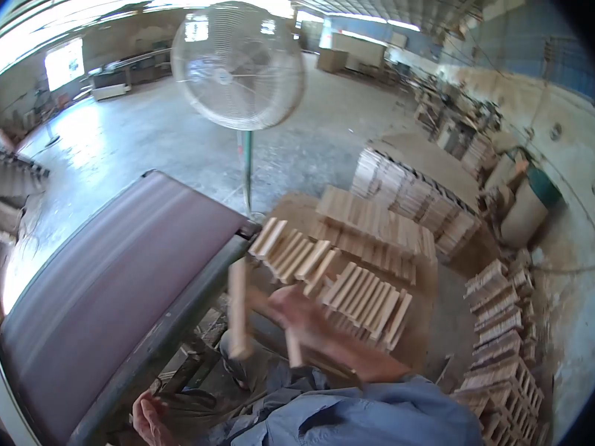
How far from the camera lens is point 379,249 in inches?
33.68

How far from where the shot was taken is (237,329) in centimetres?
25.9

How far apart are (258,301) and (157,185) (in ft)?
1.939

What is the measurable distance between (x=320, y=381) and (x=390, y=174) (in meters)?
1.584

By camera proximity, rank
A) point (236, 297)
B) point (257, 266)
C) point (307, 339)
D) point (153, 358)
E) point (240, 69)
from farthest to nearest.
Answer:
point (240, 69) > point (257, 266) > point (153, 358) > point (307, 339) > point (236, 297)

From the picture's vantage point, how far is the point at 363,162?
1.741 meters

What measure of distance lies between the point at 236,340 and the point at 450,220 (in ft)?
6.076

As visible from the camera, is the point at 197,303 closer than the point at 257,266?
Yes

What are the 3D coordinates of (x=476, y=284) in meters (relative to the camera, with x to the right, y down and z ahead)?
(1.584, 0.525, 1.487)

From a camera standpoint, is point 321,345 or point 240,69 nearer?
point 321,345

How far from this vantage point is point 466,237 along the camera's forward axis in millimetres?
1551

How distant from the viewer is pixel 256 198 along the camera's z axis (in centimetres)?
183.8

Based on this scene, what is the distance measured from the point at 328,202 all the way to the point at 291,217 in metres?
0.183

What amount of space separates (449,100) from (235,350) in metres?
3.564

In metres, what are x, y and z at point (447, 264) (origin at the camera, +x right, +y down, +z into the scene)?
(1.434, 0.381, 1.809)

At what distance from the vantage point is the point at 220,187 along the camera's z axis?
1.951 m

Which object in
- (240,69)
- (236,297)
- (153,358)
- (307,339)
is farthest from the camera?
(240,69)

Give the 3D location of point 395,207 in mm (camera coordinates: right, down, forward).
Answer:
(824, -131, 1782)

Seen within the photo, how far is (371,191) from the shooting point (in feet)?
6.014

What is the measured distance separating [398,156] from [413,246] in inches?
49.81

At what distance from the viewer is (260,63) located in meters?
0.674

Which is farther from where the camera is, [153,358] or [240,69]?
[240,69]

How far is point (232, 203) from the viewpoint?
5.887 feet
